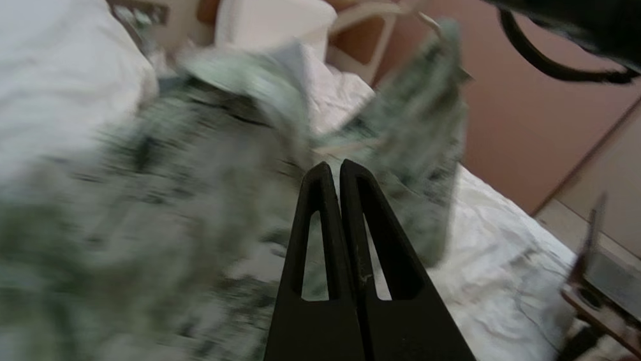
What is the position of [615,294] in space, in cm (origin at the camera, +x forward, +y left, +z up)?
(121.4, -84.7, -33.0)

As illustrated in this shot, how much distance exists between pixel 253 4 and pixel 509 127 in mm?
1715

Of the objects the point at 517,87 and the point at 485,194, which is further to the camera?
the point at 517,87

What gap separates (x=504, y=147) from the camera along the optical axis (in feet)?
8.82

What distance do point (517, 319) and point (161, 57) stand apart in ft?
5.29

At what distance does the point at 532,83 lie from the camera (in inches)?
99.43

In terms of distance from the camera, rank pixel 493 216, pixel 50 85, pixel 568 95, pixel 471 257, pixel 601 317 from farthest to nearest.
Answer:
pixel 568 95, pixel 493 216, pixel 471 257, pixel 601 317, pixel 50 85

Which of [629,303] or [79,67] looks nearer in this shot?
[79,67]

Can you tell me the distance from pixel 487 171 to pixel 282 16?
1.64m

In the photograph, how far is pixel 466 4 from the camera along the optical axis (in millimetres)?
2499

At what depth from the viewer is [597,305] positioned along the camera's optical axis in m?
1.19

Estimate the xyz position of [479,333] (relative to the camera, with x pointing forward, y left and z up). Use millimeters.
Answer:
(1181, -450, -436)

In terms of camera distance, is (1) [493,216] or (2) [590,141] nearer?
(1) [493,216]

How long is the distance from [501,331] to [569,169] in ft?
5.95

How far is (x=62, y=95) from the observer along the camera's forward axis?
90.4cm

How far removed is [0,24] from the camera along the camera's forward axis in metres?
0.81

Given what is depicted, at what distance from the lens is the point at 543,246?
165.6 cm

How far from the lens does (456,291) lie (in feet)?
4.02

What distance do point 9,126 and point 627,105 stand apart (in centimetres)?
285.9

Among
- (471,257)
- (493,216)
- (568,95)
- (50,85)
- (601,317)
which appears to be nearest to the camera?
(50,85)

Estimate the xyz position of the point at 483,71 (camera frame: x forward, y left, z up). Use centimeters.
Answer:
(257.9, -98.5, 65.8)

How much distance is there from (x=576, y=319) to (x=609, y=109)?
156.6 cm

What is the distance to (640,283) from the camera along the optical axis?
1322 mm
